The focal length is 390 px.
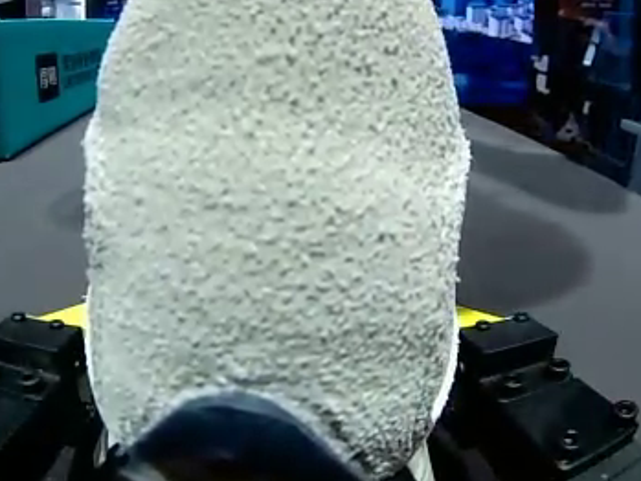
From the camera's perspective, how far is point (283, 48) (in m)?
0.051

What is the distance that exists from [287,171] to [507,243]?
0.667 ft

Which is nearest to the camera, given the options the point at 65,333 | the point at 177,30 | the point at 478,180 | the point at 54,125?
the point at 177,30

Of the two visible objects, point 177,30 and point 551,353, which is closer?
point 177,30

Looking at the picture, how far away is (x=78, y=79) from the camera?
1.378ft

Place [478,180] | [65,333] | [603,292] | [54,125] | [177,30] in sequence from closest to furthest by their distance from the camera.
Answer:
[177,30] → [65,333] → [603,292] → [478,180] → [54,125]

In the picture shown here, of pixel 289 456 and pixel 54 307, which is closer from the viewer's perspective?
pixel 289 456

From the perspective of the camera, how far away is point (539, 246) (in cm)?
21.5

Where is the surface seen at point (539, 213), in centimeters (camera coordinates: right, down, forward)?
(16.2, -1.2, 25.6)

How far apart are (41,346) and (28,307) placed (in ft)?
0.335

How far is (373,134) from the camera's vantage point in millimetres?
57

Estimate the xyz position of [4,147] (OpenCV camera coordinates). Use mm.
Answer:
(-306, -74, 279)

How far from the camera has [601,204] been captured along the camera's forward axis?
27.0cm

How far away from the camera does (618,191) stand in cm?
29.8

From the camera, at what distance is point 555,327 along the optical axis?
0.496 ft

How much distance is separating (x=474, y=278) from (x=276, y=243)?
160 millimetres

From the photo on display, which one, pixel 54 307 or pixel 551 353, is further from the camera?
pixel 54 307

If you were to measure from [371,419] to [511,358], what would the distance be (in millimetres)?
37

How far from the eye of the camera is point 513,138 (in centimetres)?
44.8

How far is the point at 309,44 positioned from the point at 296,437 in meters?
0.059

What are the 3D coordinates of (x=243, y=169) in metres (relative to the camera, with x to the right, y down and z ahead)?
(-0.011, -0.010, 0.053)

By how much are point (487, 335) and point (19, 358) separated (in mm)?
104

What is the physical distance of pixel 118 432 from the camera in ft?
0.190
